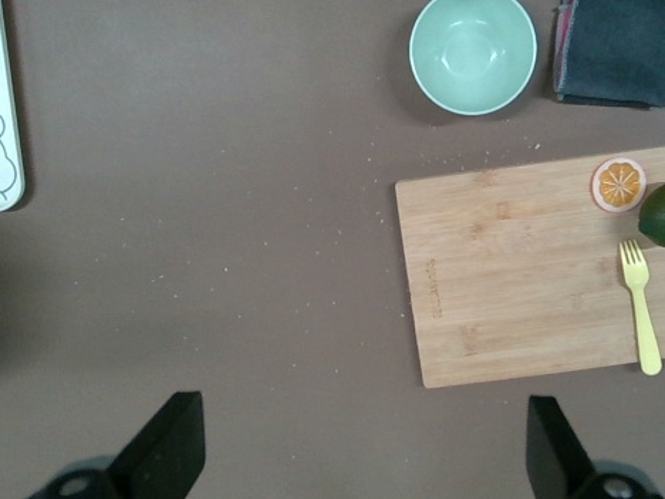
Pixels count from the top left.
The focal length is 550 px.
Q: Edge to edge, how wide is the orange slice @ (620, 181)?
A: 5.7 cm
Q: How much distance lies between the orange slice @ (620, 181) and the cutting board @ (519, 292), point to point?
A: 15.8 cm
